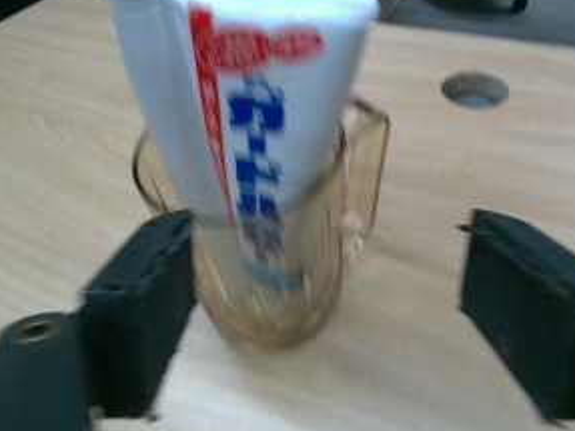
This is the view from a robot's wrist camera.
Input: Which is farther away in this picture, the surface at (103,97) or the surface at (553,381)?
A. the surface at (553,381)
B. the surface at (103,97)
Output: B.
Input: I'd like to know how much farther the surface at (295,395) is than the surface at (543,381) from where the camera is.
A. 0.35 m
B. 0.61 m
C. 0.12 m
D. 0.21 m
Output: C.
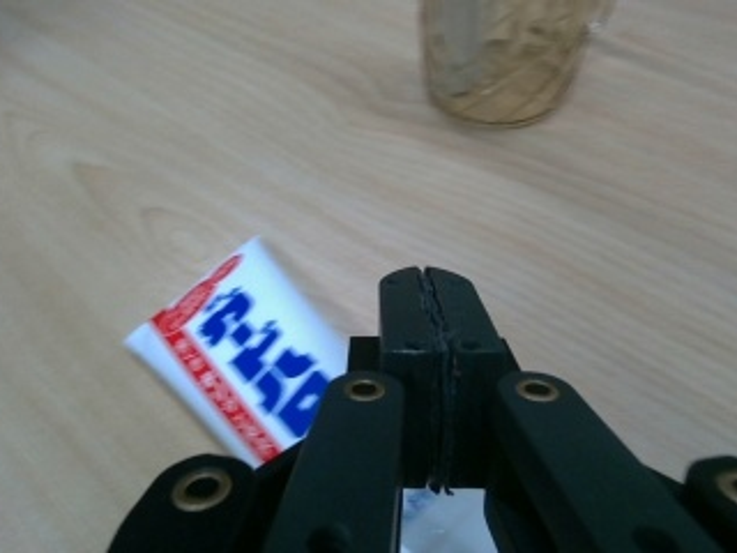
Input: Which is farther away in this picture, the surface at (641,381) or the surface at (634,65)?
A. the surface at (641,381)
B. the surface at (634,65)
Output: B.
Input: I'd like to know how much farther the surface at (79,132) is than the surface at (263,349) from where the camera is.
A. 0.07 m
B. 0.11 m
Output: B.
